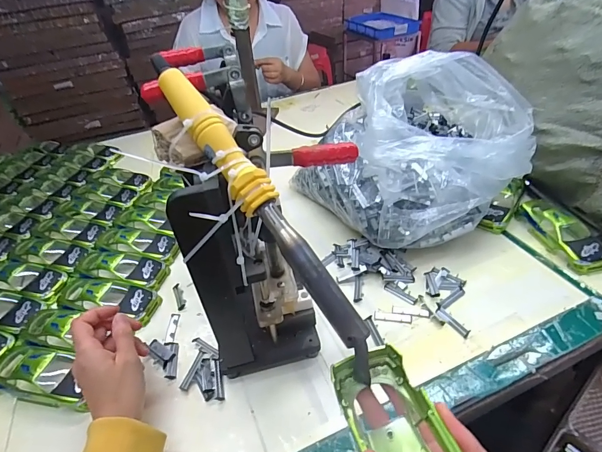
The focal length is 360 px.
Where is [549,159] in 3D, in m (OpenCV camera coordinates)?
(0.367, -0.099, 0.538)

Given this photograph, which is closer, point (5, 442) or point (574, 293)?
point (5, 442)

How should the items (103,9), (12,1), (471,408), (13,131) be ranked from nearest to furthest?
1. (471,408)
2. (13,131)
3. (12,1)
4. (103,9)

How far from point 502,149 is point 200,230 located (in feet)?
1.266

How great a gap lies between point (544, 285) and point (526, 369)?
0.131 meters

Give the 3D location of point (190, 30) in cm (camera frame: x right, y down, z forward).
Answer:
(-33.4, -59.0, 110.2)

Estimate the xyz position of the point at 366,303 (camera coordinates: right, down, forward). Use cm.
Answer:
(8.1, 9.7, 45.2)

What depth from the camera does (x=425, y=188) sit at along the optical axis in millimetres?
483

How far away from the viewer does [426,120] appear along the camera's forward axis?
0.594m

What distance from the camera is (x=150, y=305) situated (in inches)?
18.47

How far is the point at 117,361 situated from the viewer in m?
0.340

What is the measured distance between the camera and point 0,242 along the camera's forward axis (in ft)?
1.918

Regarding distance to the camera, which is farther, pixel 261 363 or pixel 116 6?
pixel 116 6

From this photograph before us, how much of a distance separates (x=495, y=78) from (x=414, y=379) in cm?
39.6

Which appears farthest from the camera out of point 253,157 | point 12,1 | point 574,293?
point 12,1

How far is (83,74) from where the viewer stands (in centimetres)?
211.3

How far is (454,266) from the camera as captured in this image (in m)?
0.485

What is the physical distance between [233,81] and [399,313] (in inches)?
12.52

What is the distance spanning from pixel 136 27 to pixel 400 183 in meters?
2.294

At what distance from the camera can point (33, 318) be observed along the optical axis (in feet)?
1.502

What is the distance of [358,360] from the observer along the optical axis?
0.252 metres

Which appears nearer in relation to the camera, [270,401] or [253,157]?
[253,157]

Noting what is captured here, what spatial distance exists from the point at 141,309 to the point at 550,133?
0.621 metres
